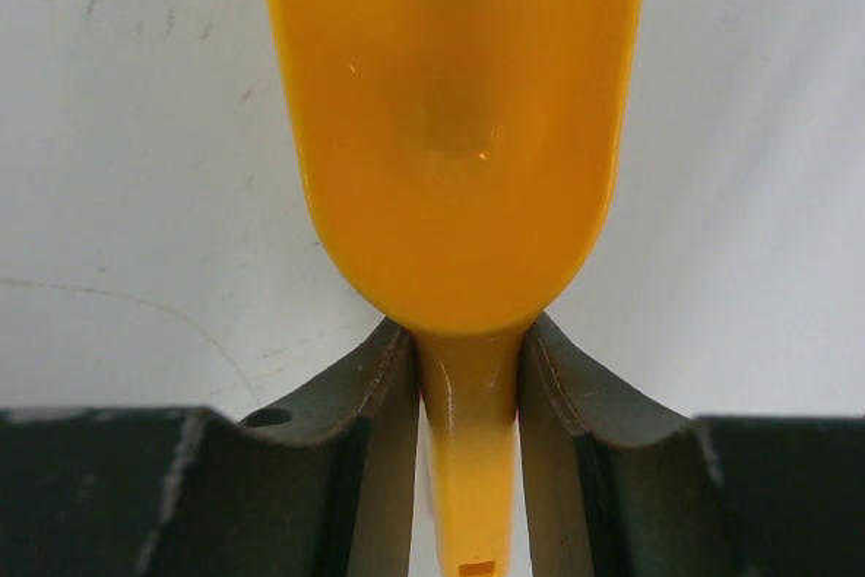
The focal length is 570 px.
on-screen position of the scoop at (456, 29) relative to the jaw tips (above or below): above
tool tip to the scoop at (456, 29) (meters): 0.08
